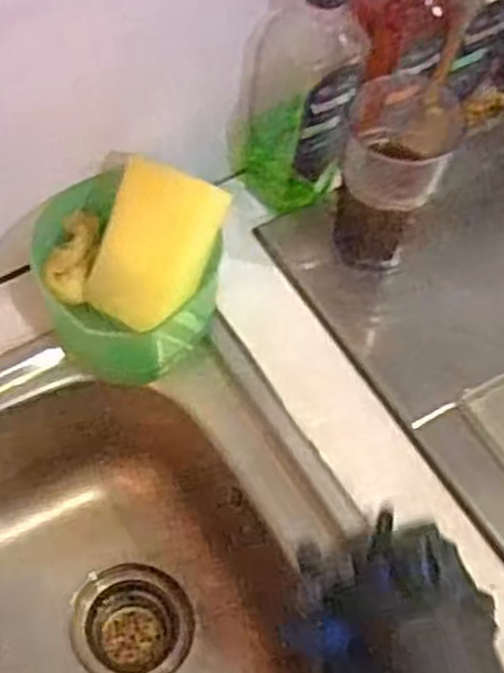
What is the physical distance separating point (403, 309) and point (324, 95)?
18.9 cm

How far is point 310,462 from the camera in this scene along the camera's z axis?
0.68m

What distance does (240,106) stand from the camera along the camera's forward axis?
782 mm

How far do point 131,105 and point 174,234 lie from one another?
165 mm

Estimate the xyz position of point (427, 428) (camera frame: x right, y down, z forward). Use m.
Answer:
(0.139, 0.075, 0.703)

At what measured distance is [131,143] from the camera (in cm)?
78.6

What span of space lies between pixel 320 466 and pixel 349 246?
20.0cm

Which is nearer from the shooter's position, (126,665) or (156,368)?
(156,368)

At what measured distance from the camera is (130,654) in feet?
2.62

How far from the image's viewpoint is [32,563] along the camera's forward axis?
0.77 meters

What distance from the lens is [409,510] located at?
0.68m

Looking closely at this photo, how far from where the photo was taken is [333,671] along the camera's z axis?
0.60 metres

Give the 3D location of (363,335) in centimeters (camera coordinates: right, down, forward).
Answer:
(9.3, 0.1, 75.0)

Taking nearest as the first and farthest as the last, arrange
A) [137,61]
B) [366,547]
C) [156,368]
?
[366,547]
[156,368]
[137,61]

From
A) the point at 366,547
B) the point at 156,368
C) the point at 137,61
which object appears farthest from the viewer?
the point at 137,61

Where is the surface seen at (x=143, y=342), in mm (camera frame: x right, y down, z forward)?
(-87, 5, 692)

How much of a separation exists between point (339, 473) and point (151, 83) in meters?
0.38

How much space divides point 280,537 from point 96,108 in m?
0.40

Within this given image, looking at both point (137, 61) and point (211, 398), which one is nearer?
point (211, 398)

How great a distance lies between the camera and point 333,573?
2.023ft

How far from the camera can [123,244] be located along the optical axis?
0.69 m

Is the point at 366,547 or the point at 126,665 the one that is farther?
the point at 126,665

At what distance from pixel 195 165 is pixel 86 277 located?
0.16 metres
